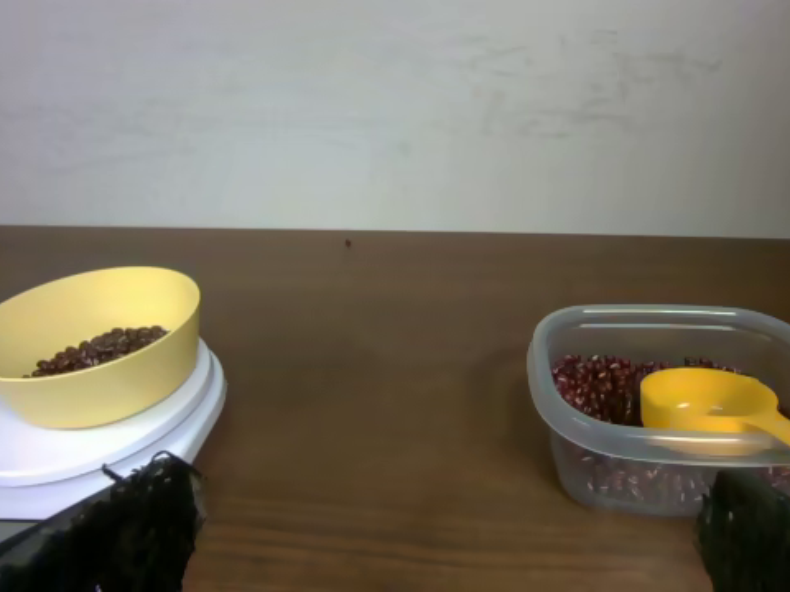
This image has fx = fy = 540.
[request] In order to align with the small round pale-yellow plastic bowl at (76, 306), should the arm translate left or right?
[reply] Left
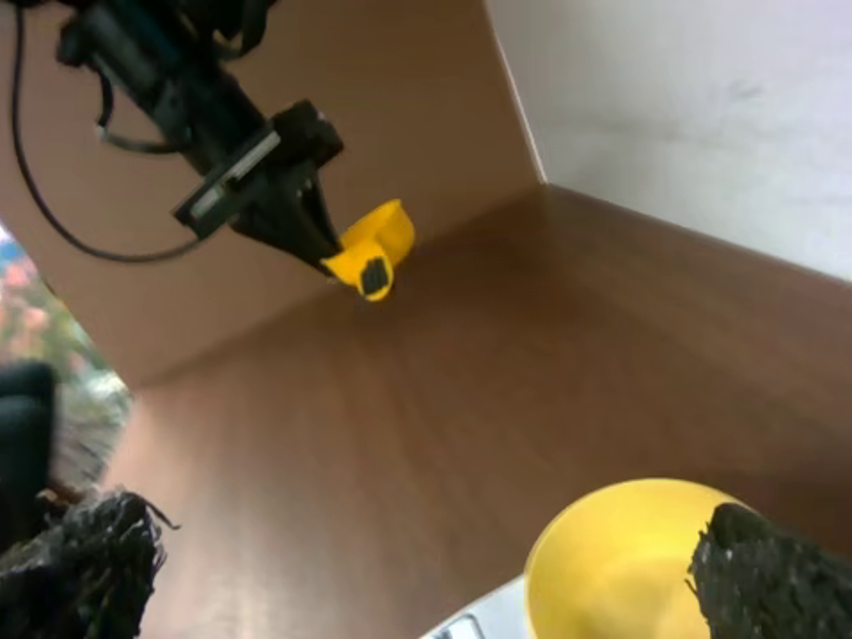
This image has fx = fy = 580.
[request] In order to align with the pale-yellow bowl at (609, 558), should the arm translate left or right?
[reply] Right
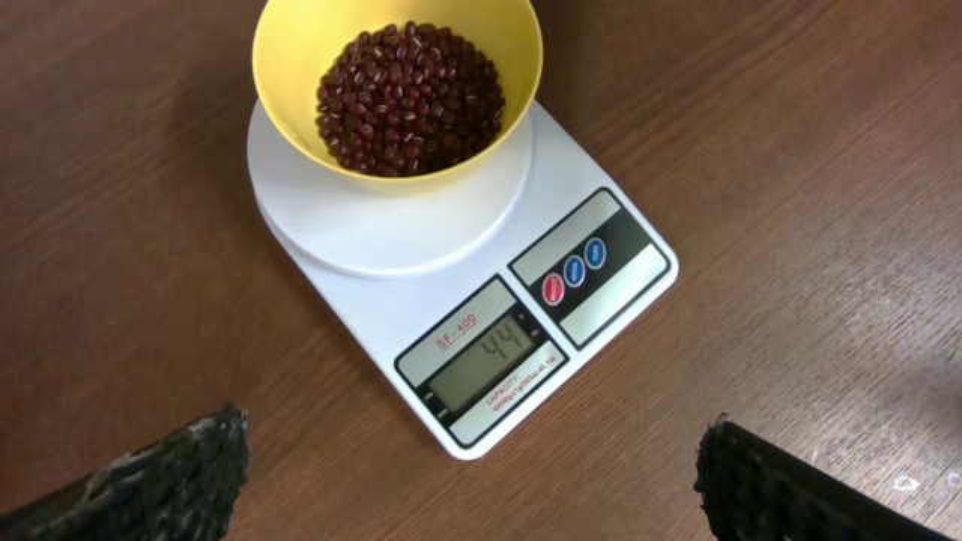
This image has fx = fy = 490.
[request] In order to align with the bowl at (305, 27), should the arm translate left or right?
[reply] Left
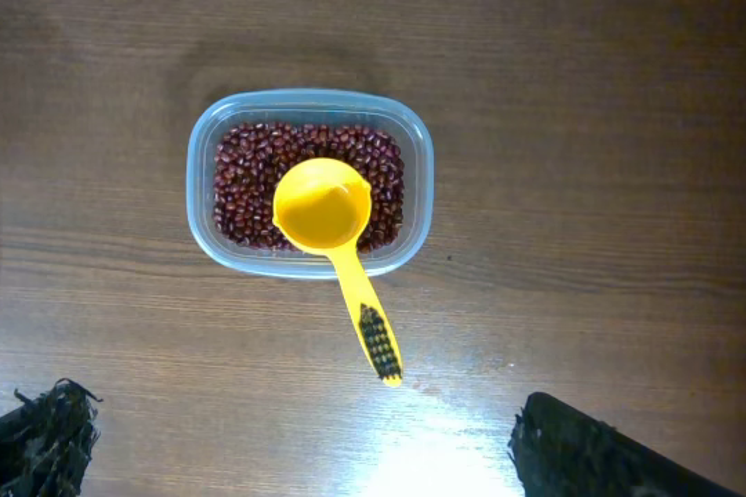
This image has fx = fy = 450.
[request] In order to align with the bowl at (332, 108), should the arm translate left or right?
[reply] Right
